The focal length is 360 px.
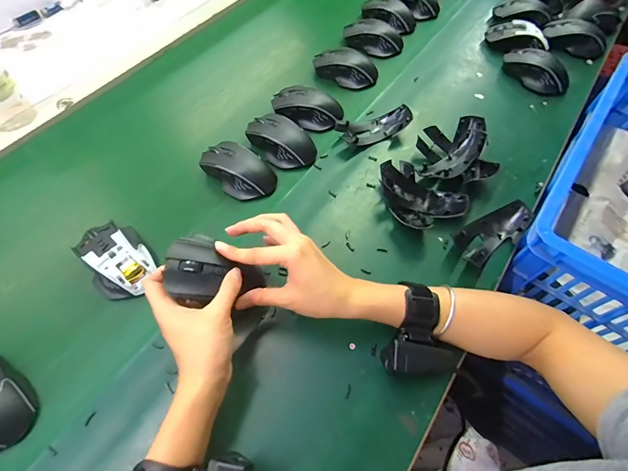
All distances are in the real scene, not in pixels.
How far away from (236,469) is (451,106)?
0.600 metres

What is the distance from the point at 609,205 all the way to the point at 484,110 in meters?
0.265

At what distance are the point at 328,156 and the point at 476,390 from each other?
0.691 m

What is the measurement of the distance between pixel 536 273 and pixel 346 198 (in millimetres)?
276

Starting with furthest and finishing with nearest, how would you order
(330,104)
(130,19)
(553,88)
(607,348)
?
(130,19) > (553,88) > (330,104) > (607,348)

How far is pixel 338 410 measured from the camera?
1.243 feet

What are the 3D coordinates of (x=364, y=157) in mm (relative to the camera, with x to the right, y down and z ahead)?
(77, -119, 552)

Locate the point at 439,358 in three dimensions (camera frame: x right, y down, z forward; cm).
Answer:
(13.1, 12.9, 37.8)

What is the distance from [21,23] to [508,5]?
38.35 inches

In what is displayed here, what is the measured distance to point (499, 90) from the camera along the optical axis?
2.100ft

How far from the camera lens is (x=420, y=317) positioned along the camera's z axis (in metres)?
0.367

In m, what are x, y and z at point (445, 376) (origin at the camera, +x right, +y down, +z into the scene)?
(0.142, 0.153, 0.390)

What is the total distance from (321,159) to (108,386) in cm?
39.6

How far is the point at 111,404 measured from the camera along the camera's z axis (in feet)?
1.239

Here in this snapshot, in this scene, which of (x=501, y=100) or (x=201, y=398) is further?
(x=501, y=100)

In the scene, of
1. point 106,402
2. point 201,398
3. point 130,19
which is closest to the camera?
point 201,398

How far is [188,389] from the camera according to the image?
11.98 inches

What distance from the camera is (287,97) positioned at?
1.922 ft

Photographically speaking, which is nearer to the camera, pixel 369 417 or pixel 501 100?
pixel 369 417

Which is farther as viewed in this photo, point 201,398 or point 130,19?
point 130,19

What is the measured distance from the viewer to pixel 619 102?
683mm

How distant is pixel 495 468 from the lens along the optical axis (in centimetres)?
50.6

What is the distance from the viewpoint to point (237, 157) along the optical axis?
50.9cm
